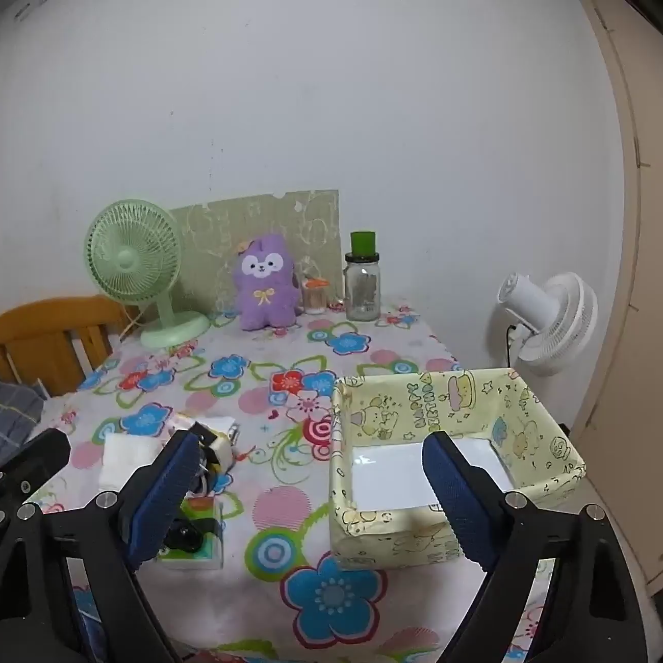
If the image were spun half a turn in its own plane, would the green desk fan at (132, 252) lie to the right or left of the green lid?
right
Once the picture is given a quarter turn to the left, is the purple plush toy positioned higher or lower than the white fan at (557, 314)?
lower
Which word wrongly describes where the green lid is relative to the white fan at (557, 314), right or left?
right
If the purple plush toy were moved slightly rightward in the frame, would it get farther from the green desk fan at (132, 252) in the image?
yes
